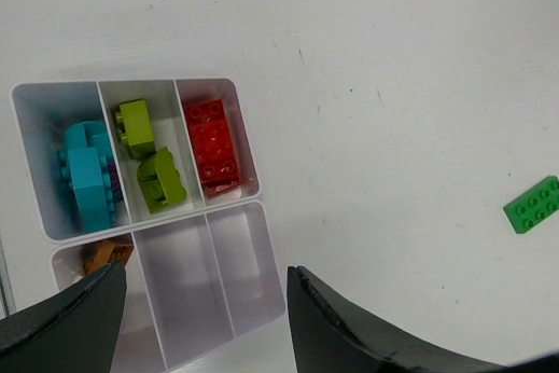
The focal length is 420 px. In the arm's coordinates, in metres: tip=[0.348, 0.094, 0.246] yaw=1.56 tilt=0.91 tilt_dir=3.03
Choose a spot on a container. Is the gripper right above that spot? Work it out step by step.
Container: pixel (245, 268)
Spot straight below the gripper: (185, 246)
Error right in the image ≈ 0.055 m
Error up in the image ≈ -0.020 m
Image right, in the arm's axes = (cos(yaw), sin(yaw)) = (cos(1.56), sin(1.56)) = (0.011, 1.000)
Image up, in the arm's axes = (-sin(yaw), cos(yaw)) = (-1.000, 0.011)
Move = error right × image right + error up × image up = 0.055 × (0.011, 1.000) + (-0.020) × (-1.000, 0.011) = (0.021, 0.055) m
Target = tip + move = (0.348, 0.094) + (0.021, 0.055) = (0.369, 0.149) m
Length of the move = √(0.021² + 0.055²) = 0.059 m
Lined up (within 0.02 m)? 0.059 ≥ 0.02, so no
